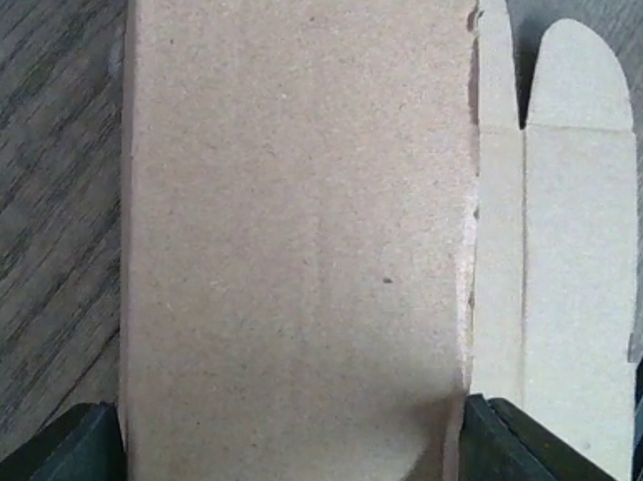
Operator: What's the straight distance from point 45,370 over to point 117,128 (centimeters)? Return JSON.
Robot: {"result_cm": 6.7}
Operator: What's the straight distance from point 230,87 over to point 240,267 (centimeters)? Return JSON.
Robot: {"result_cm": 2.4}
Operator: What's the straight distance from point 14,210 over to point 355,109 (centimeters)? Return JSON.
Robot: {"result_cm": 11.4}
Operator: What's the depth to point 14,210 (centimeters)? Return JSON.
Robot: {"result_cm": 16.5}
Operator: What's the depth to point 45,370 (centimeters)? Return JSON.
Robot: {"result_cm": 16.9}
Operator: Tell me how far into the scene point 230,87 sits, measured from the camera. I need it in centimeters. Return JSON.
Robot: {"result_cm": 8.6}
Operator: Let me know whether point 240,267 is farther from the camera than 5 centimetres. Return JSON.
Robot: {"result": true}
